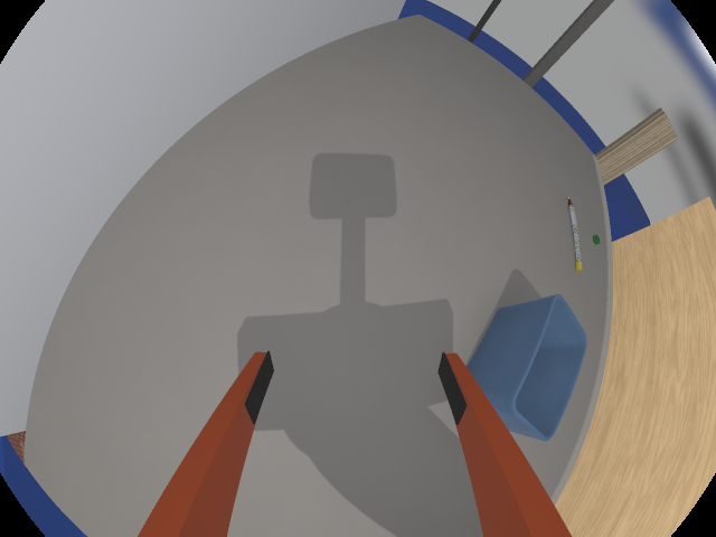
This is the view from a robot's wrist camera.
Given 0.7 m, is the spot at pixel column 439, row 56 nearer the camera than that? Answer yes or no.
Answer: yes
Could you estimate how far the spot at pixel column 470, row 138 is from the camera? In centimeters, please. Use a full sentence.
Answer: Seen from the camera, the spot at pixel column 470, row 138 lies at a depth of 27.3 cm.
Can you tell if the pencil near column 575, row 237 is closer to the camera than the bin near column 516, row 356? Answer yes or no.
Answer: no
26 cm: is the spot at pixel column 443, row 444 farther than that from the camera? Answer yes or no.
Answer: no
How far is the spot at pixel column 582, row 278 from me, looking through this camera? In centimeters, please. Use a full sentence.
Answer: In this image, the depth of the spot at pixel column 582, row 278 is roughly 27.1 cm.
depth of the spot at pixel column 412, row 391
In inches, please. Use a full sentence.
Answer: The depth of the spot at pixel column 412, row 391 is 6.9 in.
